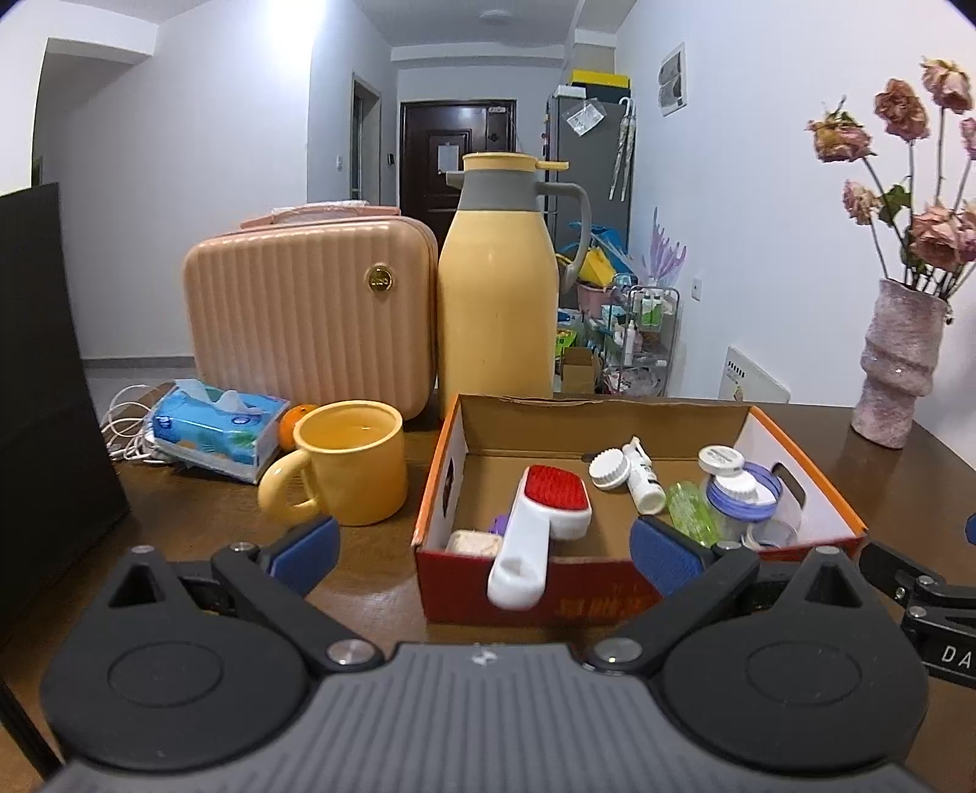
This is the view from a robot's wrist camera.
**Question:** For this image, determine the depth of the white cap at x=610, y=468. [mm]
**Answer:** 414 millimeters

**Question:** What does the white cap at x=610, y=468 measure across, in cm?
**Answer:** 3.9 centimeters

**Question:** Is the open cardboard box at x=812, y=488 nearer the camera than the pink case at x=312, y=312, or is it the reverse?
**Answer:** The open cardboard box

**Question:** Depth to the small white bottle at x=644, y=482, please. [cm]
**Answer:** 39.0 centimeters

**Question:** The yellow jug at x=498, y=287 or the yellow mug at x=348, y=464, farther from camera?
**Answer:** The yellow jug

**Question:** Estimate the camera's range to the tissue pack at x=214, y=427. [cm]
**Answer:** 39.4 centimeters

